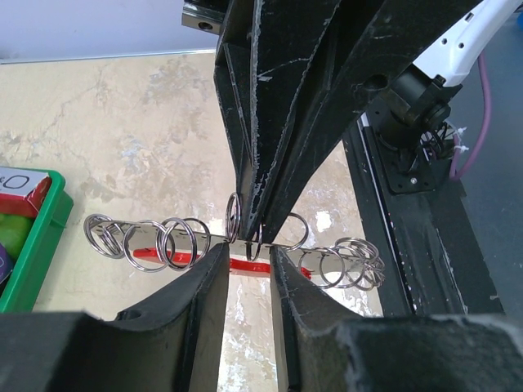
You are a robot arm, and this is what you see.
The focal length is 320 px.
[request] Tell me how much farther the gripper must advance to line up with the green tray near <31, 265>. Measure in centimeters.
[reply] Estimated 11.6 cm.
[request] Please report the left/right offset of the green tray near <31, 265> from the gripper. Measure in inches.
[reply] From here, 10.9 in to the left.
